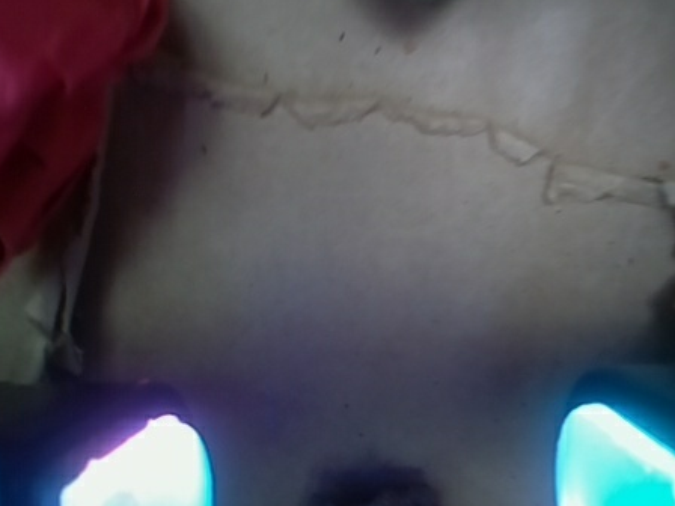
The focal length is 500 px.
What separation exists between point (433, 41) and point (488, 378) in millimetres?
63

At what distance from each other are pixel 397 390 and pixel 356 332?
0.01 meters

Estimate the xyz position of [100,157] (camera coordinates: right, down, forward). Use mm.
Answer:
(-38, -15, 79)

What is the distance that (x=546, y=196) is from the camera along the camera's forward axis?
87mm

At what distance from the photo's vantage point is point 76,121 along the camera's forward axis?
65 mm

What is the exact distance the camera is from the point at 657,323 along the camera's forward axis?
0.09m

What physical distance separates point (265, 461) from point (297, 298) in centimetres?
3.4

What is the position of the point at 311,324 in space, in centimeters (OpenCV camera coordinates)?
(-0.5, 1.3, 9.3)

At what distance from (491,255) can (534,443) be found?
0.04 meters

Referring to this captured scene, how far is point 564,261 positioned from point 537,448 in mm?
39

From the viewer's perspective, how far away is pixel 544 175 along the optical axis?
8.7 centimetres

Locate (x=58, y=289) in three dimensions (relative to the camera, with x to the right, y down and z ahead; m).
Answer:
(-0.045, 0.006, 0.080)

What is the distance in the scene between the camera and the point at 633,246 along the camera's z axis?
0.293 ft

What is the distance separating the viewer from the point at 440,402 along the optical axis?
3.80 inches

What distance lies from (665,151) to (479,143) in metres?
0.04

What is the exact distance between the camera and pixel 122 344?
0.09m

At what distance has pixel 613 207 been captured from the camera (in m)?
0.09

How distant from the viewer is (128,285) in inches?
3.60
